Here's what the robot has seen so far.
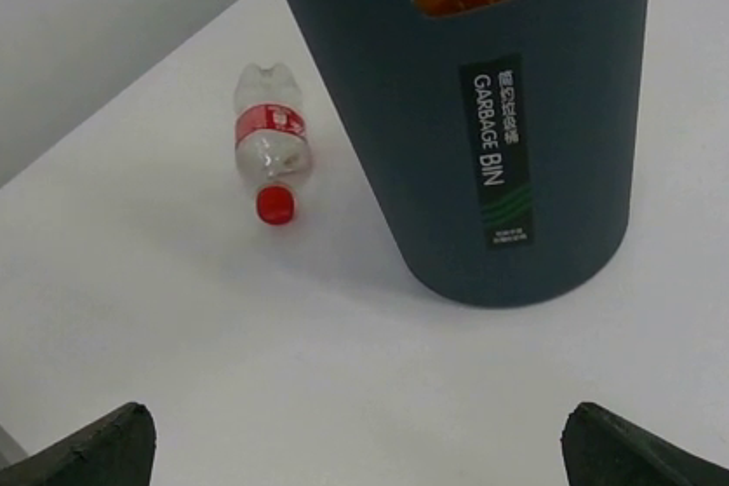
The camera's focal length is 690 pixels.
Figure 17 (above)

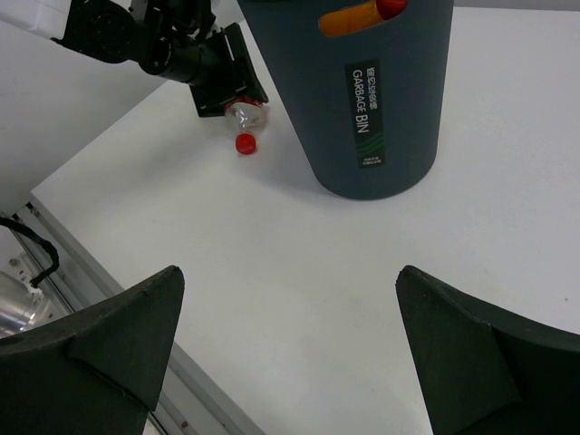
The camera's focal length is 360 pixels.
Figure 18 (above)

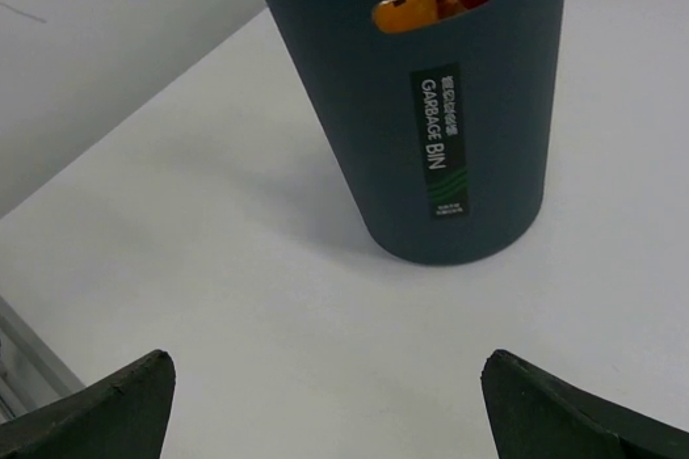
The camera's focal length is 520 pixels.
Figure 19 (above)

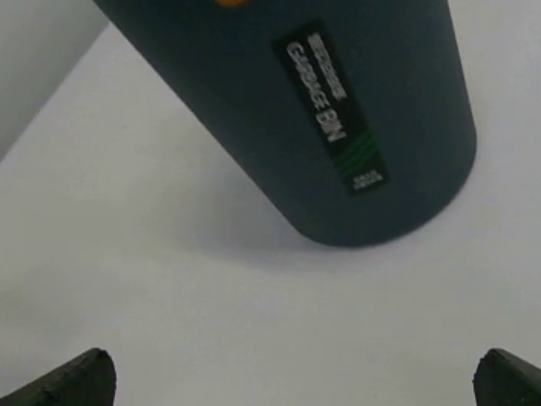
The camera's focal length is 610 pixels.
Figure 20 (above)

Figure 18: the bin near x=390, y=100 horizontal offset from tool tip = Right: 83mm
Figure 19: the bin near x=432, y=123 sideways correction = Right: 60mm
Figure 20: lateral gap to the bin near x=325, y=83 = Right: 15mm
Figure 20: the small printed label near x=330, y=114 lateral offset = Right: 18mm
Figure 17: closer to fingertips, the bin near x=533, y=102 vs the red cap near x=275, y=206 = The bin
